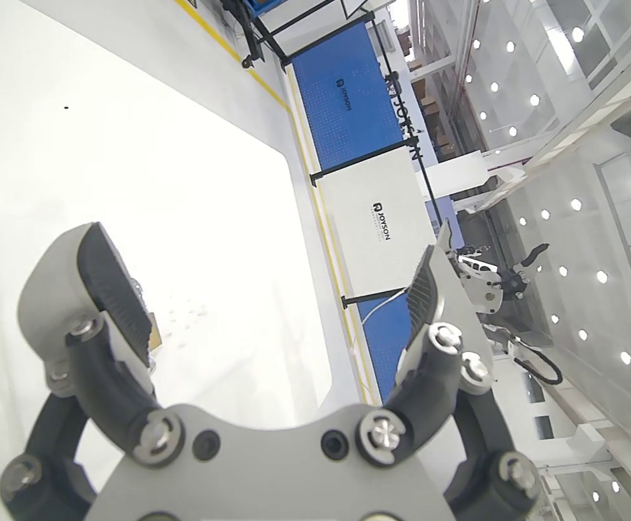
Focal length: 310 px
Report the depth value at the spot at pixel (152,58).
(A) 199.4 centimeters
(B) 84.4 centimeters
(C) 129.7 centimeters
(C) 129.7 centimeters
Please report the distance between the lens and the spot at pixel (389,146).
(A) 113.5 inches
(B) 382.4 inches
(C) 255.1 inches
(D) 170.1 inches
(A) 113.5 inches
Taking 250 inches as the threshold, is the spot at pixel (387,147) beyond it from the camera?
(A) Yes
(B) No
(B) No
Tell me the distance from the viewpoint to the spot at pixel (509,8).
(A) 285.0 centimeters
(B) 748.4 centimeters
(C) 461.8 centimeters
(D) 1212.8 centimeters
(C) 461.8 centimeters
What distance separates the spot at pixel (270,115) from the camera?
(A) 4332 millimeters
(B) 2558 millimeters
(B) 2558 millimeters
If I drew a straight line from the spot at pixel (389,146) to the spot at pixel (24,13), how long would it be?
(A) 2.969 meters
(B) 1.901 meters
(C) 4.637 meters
(A) 2.969 meters
